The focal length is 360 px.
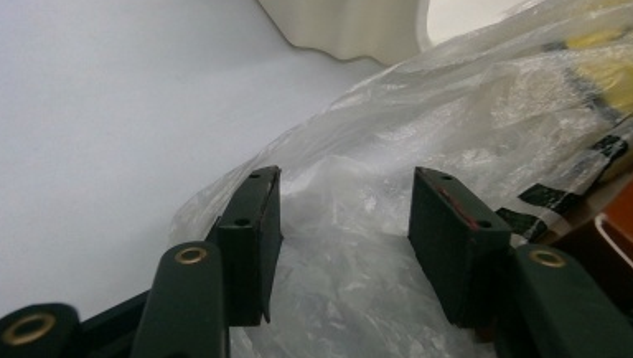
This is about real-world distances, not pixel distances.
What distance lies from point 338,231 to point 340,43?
0.084 m

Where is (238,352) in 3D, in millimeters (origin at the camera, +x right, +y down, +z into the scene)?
(-17, 37, 77)

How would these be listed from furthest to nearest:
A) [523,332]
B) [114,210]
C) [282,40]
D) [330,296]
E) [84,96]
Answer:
[282,40], [84,96], [114,210], [330,296], [523,332]

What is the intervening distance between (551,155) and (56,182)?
0.153m

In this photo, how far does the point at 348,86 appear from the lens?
14.3 cm

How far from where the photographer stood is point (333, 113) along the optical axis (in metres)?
0.123

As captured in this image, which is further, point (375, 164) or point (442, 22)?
point (442, 22)

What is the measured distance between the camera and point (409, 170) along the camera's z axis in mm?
107

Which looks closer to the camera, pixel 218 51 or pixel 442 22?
pixel 218 51

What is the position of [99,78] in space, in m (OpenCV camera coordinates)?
(-0.081, -0.038, 0.132)

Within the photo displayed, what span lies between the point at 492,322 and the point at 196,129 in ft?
0.344

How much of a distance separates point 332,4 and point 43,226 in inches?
4.60

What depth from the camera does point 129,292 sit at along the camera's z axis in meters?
0.095

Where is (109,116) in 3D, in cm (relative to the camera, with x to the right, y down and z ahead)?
(-7.3, -2.2, 12.4)

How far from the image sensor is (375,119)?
12.2 centimetres

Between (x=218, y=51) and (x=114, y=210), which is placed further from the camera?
(x=218, y=51)

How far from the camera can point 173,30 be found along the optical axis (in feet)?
0.494

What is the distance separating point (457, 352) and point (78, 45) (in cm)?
16.7

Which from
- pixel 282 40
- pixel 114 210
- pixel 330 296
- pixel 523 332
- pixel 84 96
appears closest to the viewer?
pixel 523 332

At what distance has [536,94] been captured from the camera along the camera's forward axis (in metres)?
0.136

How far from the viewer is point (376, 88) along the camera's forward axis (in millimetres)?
134

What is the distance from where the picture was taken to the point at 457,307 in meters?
0.075
